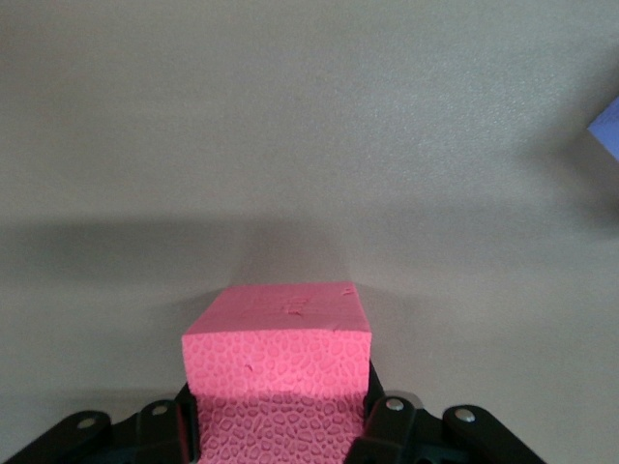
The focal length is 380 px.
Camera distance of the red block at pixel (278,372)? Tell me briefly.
It's 4.8 inches away.

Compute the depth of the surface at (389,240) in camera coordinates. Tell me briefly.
About 6.8 inches.

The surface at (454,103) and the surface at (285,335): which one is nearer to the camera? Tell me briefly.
Closer: the surface at (285,335)

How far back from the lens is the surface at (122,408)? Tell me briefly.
Estimated at 7.4 inches.

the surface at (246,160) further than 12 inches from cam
no

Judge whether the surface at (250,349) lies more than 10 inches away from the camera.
no

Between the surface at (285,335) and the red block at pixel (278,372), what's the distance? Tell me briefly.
Estimated: 0.5 inches.

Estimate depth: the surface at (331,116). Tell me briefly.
Around 6.5 inches.

